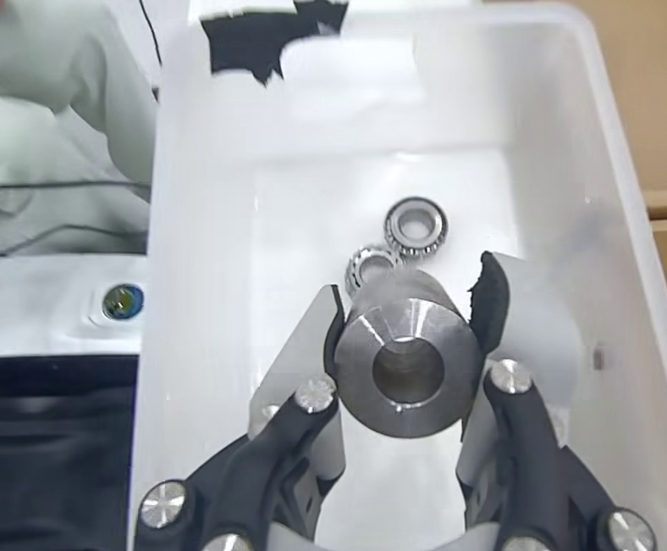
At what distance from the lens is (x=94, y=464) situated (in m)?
0.550

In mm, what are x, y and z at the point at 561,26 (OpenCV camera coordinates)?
(105, -117, 173)

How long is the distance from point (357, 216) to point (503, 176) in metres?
0.100

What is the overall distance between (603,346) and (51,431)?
0.642m

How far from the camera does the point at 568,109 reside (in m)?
0.179

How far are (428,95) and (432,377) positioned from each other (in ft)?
0.583

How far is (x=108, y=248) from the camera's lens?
634 millimetres

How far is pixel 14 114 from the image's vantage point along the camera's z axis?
1.567 ft

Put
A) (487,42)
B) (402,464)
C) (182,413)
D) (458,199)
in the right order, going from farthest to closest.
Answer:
(458,199)
(402,464)
(487,42)
(182,413)

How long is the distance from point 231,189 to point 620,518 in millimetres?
258

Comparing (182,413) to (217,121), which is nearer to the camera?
(182,413)

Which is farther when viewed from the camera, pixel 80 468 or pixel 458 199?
pixel 80 468

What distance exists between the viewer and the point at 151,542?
69 mm

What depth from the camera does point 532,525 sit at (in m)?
0.057

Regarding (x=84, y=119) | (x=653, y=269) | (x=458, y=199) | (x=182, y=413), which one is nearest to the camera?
(x=653, y=269)

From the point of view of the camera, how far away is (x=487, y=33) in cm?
18.3

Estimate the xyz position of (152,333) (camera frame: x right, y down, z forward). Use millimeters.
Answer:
(-65, 21, 156)

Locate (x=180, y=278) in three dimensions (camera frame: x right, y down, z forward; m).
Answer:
(-0.063, 0.001, 0.176)

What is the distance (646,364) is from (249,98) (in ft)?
0.742

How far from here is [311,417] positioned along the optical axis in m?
0.083

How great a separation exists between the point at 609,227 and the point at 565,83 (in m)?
0.077

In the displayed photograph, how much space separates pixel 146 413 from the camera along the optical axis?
146 mm
